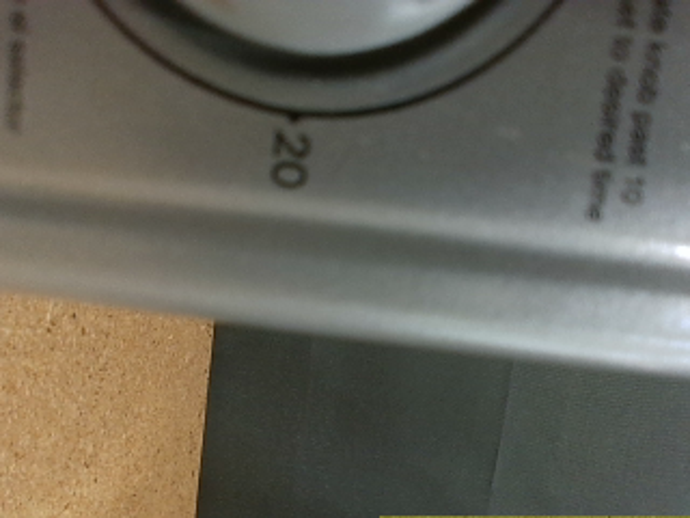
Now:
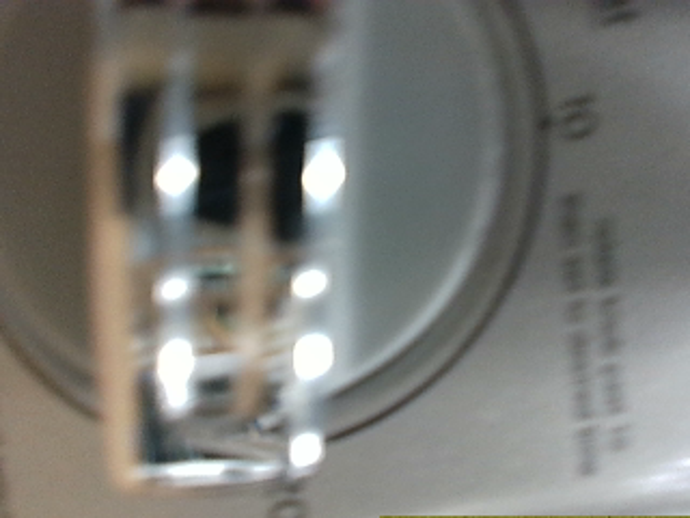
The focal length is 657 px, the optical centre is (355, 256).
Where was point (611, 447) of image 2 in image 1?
[622, 198]
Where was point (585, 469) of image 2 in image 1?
[592, 213]
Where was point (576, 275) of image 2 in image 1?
[631, 12]
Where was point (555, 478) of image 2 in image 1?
[557, 213]
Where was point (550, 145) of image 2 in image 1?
out of view
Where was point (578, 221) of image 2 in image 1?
out of view
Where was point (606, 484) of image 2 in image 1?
[606, 233]
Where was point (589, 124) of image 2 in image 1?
out of view
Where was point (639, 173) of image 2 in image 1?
out of view
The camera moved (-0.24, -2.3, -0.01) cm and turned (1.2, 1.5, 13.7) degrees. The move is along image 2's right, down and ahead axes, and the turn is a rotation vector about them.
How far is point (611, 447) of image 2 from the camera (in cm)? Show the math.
Same point in image 1: (622, 198)
Lens distortion: small
Corrected for the turn = (622, 198) rotated by (-1.2, -1.5, -13.7) degrees = (582, 153)
Parallax in y = 153 - 447 = -294 px
Pixels from centre = 153 - 256 = -103 px
Depth = (focal length × move down - pixels from centre × move ahead) / parallax = (657 × (-2.3) - (-103) × (-0.01)) / (-294) = (-1511.1 - 1.03) / (-294) = -1512.13 / (-294) = 5.1 cm
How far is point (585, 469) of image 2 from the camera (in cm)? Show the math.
Same point in image 1: (592, 213)
Lens distortion: small
Corrected for the turn = (592, 213) rotated by (-1.2, -1.5, -13.7) degrees = (557, 175)
Parallax in y = 175 - 469 = -294 px
Pixels from centre = 175 - 256 = -81 px
Depth = (focal length × move down - pixels from centre × move ahead) / parallax = (657 × (-2.3) - (-81) × (-0.01)) / (-294) = (-1511.1 - 0.81) / (-294) = -1511.91 / (-294) = 5.1 cm
